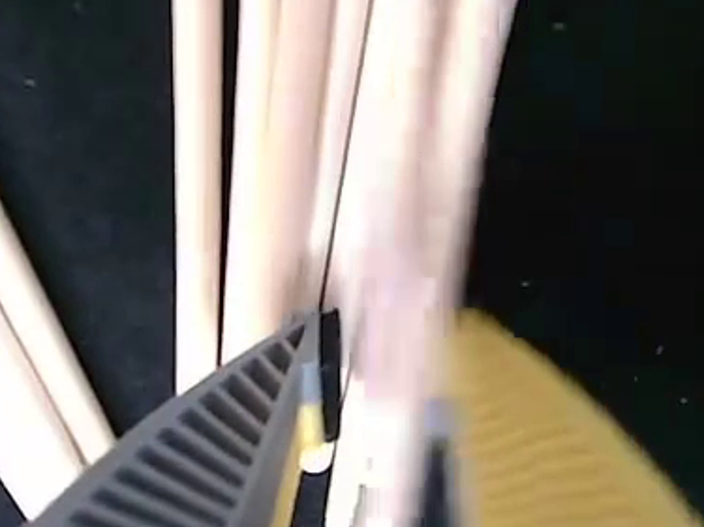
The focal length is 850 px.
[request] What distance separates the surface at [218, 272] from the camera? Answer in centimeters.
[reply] 12.4 centimeters
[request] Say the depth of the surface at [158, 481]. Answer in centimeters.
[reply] 9.4 centimeters
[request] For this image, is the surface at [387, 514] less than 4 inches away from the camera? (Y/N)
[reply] N
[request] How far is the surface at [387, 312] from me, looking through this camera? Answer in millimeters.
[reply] 119 millimeters
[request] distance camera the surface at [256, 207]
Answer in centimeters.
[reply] 11.7 centimeters
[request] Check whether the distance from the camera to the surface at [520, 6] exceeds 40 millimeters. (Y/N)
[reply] Y
